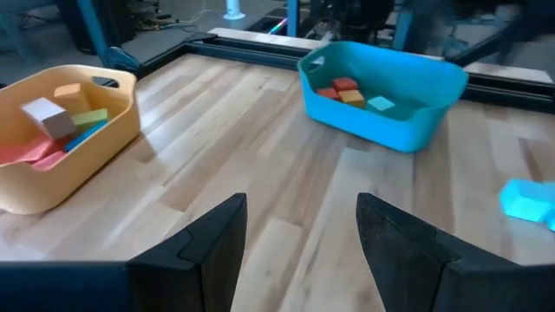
Operator: If I drag the teal block at (x=526, y=198) straight toward the small yellow-orange cube at (x=351, y=96), which way does it move in the image, left or right? Return JSON.
Robot: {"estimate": "left"}
Operator: Which side of the teal block at (x=526, y=198) is the midpoint between the teal block at (x=526, y=198) and the small yellow-orange cube at (x=351, y=96), left or right? Return JSON.
Robot: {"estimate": "left"}
Operator: Imagine walking toward the camera from a point far beyond both objects along its line of sight. Which would you reach first, the small yellow-orange cube at (x=351, y=96) or the teal block at (x=526, y=198)? Return JSON.
Robot: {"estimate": "the small yellow-orange cube"}
Operator: Compared with the teal block at (x=526, y=198), does the small yellow-orange cube at (x=351, y=96) have more room between it and the photo's top edge? Return JSON.
Robot: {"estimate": "no"}
